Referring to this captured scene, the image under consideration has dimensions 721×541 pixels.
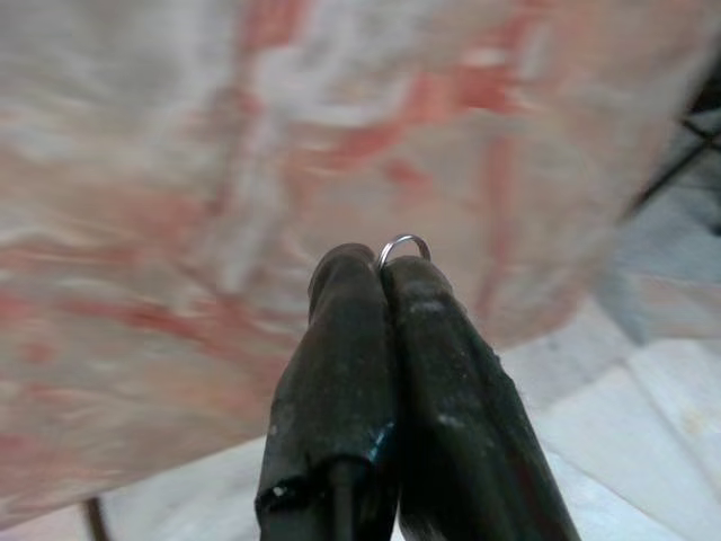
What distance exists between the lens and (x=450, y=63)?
271 millimetres

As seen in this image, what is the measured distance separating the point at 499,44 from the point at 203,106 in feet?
0.580

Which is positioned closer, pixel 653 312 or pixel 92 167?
pixel 92 167

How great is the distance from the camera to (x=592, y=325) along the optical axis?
88.0 cm

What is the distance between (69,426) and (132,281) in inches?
7.73

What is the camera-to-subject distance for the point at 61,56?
0.204 m

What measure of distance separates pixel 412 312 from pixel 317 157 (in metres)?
0.233

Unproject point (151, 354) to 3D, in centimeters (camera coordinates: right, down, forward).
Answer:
(-16.8, 7.6, 37.3)

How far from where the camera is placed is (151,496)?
0.768 metres

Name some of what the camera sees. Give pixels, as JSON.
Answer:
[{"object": "thin key ring", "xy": [403, 244]}]

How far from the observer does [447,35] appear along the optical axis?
0.844ft

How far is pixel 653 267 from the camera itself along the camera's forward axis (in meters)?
0.943

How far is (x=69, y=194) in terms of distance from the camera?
25.2 centimetres

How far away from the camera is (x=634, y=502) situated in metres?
0.721

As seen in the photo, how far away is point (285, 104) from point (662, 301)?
0.928m

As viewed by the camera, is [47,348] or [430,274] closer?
[430,274]

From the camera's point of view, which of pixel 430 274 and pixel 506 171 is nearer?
pixel 430 274

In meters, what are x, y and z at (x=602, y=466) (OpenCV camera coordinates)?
(0.410, 0.340, 0.753)
